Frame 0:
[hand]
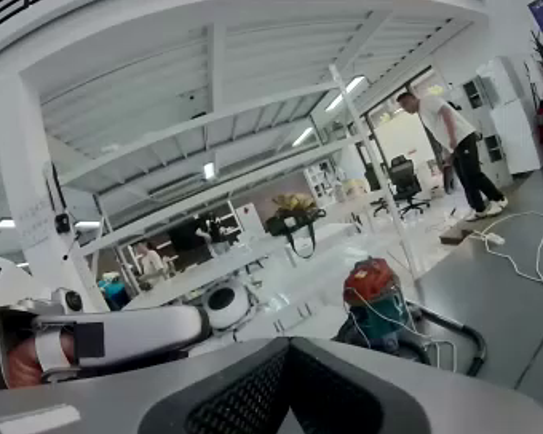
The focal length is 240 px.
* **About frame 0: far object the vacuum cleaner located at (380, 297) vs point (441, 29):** point (441, 29)
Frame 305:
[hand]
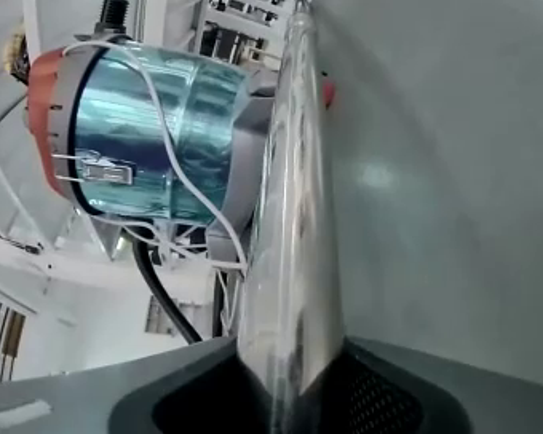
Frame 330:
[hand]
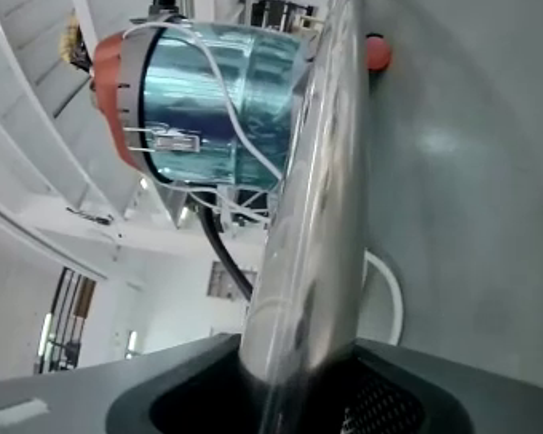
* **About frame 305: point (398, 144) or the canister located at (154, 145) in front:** point (398, 144)
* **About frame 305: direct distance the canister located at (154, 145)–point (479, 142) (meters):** 0.33
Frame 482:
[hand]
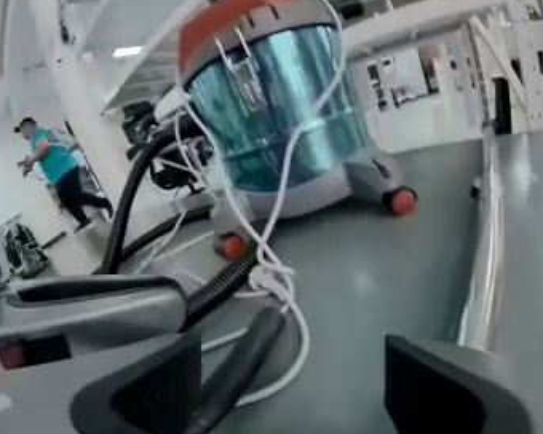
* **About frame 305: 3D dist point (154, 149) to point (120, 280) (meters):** 1.67
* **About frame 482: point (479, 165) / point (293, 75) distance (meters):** 0.40
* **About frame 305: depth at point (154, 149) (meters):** 0.29
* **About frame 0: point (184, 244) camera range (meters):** 5.53
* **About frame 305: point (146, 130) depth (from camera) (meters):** 0.28
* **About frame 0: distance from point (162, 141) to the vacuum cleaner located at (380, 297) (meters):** 1.51
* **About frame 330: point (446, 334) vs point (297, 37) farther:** point (297, 37)
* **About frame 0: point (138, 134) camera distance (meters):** 3.10
